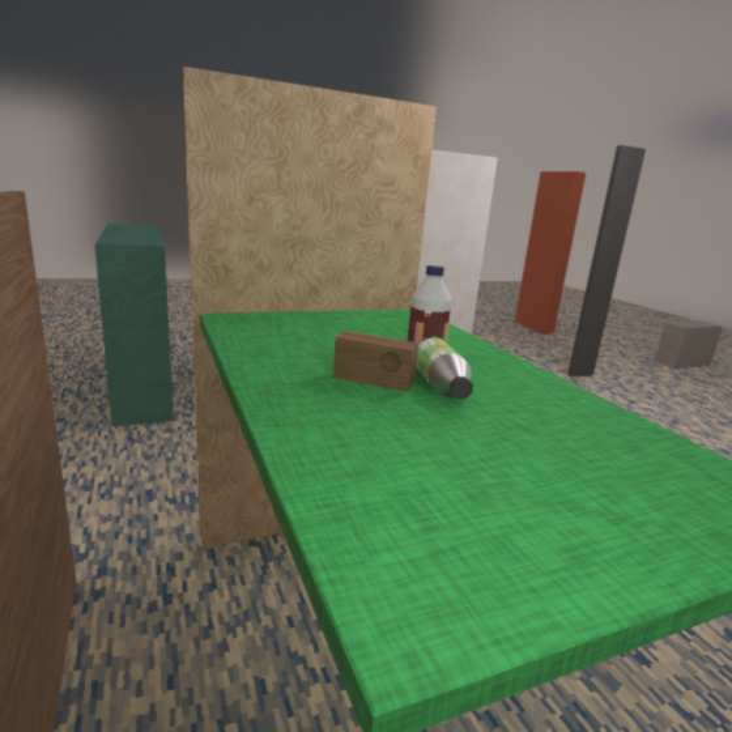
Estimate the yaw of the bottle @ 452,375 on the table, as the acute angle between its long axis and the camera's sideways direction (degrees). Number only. 80
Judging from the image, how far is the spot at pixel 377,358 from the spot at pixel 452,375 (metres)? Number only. 0.12
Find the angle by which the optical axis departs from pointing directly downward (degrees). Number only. 71
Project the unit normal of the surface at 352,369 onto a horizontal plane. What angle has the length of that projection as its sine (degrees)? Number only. 90
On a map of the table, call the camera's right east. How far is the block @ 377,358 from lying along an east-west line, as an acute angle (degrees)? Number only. 18
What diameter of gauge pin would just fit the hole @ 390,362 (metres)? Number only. 0.03
